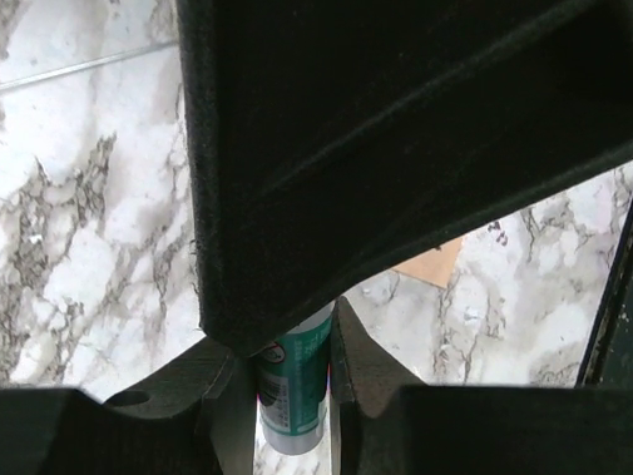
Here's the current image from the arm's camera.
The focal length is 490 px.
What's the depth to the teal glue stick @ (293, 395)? 122 mm
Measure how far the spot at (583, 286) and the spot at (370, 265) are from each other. 338 mm
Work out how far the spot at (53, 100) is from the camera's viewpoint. 358 mm
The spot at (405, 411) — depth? 38 mm
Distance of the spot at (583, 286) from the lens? 360 mm
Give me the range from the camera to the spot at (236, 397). 98 mm
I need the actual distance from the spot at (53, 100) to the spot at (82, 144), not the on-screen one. 40 mm
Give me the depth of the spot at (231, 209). 74 mm
